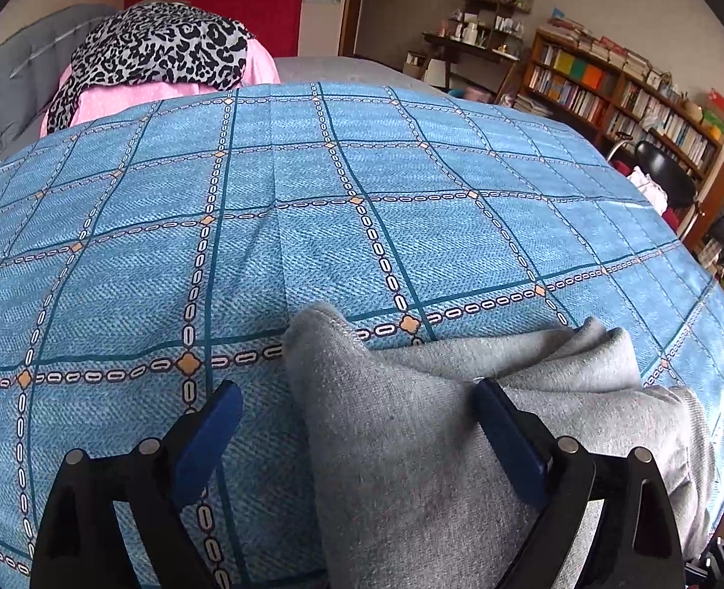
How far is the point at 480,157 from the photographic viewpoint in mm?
393

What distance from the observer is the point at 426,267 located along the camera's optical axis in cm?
21.8

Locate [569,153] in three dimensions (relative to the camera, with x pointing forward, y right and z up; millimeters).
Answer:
(505, 458, 312)

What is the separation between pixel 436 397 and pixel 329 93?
469mm

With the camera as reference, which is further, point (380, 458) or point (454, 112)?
point (454, 112)

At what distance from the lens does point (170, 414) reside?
0.398ft

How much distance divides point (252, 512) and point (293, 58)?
2599mm

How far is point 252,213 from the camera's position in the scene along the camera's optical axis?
0.773ft

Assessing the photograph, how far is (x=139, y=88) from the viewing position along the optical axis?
494 millimetres

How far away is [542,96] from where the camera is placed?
5.682 ft

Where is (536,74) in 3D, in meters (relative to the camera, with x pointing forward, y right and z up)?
(1.698, 1.443, 1.800)

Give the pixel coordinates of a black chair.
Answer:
(667, 173)

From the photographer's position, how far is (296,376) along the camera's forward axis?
0.388 feet

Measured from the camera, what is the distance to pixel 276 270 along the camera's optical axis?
19.5 cm

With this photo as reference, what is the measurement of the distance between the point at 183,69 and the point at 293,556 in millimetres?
907

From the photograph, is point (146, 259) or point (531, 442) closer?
point (531, 442)

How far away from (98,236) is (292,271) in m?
0.188

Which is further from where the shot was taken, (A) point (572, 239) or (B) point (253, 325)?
(A) point (572, 239)
